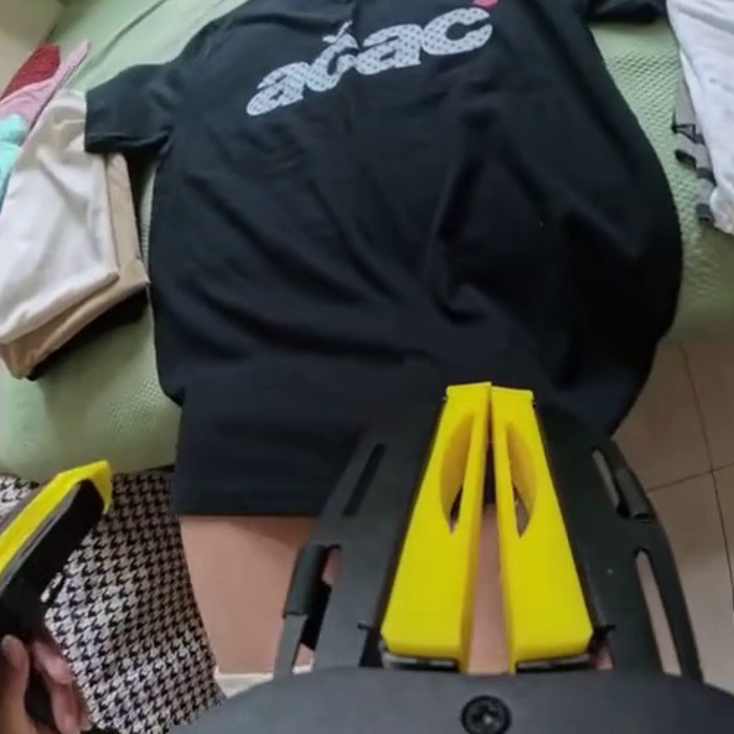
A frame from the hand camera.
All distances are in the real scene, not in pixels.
- The point at (731, 583) and the point at (634, 223): distance?
- approx 750 mm
- the depth at the point at (241, 144)?
- About 416 mm.
- Find the depth of the point at (731, 583).
- That's 483 mm.
- What's the distance to the point at (348, 301) from the camera position?
- Depth: 337 mm.
- Which is closer to the camera if you compare the point at (247, 162) and the point at (590, 332)?
- The point at (590, 332), it seems.
- How far apart are the point at (417, 357) and the point at (241, 144) in real space, point to point?
- Looks like 315 mm.
- Guess how far the point at (417, 357) is from the lens.
- I'd estimate 306 mm.
